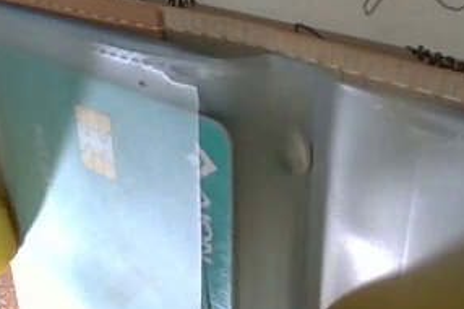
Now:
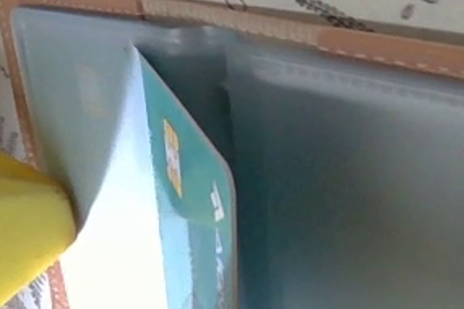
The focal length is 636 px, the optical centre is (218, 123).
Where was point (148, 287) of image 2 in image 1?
out of view
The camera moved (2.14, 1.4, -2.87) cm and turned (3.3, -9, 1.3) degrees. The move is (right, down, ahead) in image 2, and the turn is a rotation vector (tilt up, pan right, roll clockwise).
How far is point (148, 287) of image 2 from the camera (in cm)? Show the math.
Same point in image 1: out of view, so can't triangulate
Depth ≈ 14.8 cm
